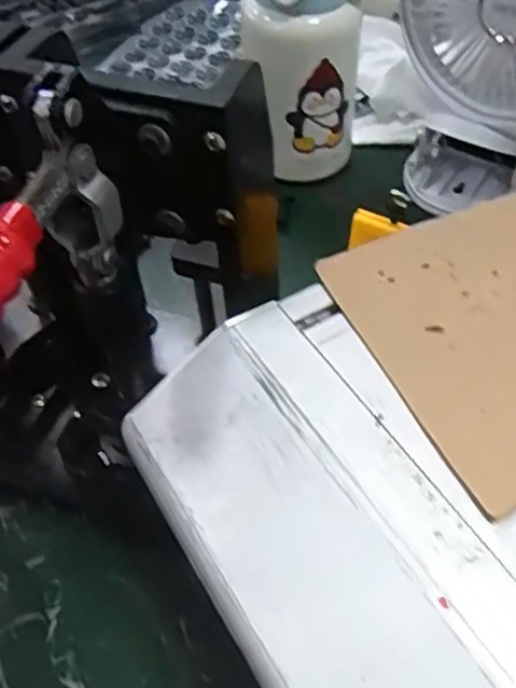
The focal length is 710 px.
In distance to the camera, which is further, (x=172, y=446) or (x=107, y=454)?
(x=107, y=454)

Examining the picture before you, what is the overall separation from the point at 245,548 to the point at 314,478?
0.105ft

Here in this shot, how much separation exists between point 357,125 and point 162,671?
45.6 cm

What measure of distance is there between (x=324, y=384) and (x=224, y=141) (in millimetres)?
99

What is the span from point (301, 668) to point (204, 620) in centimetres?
13.9

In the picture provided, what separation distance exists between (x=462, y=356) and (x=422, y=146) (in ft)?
1.160

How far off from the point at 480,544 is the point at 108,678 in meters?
0.204

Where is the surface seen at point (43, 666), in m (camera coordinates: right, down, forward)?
(-0.097, 0.147, 0.332)

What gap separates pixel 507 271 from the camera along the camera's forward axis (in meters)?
0.266

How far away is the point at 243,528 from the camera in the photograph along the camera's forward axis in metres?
0.233

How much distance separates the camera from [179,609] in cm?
34.1

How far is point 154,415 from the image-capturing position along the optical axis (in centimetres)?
26.5

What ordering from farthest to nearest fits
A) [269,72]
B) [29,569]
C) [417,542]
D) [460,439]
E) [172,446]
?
[269,72]
[29,569]
[172,446]
[460,439]
[417,542]

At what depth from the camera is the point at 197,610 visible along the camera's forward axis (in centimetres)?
33.9

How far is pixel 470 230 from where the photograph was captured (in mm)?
280

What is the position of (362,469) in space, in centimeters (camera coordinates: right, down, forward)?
(3.3, 4.0, 22.2)

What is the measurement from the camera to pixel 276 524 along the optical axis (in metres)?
0.228

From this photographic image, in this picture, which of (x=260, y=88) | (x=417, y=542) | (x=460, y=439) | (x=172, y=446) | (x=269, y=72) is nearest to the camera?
(x=417, y=542)

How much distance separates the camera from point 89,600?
1.152ft

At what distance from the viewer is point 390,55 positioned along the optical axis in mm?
646

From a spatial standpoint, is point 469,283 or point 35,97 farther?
point 469,283

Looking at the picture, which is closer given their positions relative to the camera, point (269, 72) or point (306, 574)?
point (306, 574)

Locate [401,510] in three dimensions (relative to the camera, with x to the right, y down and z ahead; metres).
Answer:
(0.044, 0.050, 0.211)
